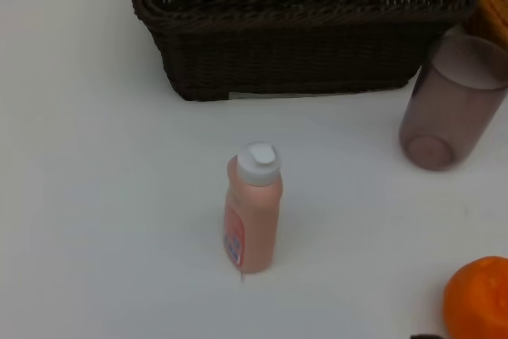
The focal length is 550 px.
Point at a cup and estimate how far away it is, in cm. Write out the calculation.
Position in the image: (458, 94)
Edge pixels: (415, 162), (487, 42)
Size in the image = √((487 − 415)² + (162 − 42)²) = 140 px
Physical size ≈ 11.1 cm
Distance from the camera = focal length × physical size / size in the image = 550 × 11.1 / 140 = 43.6 cm
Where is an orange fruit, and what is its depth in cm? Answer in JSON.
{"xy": [476, 291], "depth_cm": 35.2}
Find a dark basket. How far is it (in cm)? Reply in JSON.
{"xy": [222, 47], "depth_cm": 47.2}
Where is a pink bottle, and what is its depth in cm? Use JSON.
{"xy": [254, 193], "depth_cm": 35.0}
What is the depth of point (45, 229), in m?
0.444
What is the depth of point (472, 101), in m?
0.406
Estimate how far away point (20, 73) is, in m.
0.548
